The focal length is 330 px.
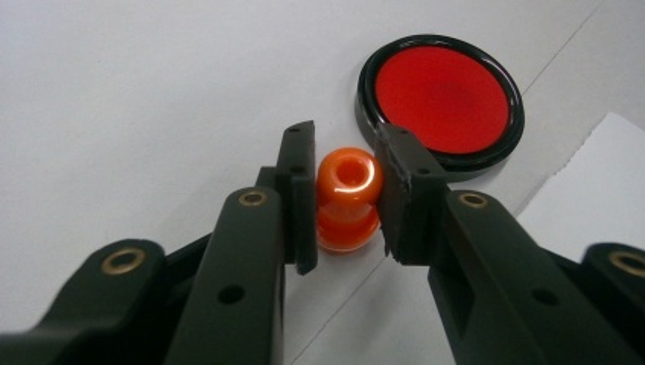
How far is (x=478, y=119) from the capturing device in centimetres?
12.9

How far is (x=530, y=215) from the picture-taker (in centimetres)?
12.6

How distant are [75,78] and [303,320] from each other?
136 mm

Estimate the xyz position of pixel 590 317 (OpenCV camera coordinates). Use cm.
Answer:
(3.8, 1.9, 4.7)

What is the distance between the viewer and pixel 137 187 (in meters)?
0.120

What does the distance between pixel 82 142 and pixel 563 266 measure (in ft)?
0.513

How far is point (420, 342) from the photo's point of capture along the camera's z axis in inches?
4.12

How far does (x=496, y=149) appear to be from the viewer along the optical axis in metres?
0.123

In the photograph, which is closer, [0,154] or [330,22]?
[0,154]

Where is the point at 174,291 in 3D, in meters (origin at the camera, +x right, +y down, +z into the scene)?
(-0.029, 0.021, 0.064)

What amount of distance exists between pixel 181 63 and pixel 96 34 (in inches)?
1.70

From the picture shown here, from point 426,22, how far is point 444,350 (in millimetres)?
150

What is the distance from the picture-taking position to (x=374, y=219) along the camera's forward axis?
10.4 cm

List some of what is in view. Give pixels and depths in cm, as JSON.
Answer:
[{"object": "orange stamp", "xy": [347, 199], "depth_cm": 9.4}]

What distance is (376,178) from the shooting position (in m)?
0.096

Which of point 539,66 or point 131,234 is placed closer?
point 131,234

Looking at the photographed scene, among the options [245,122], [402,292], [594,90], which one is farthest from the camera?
[594,90]

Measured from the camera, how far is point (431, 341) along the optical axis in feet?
0.345
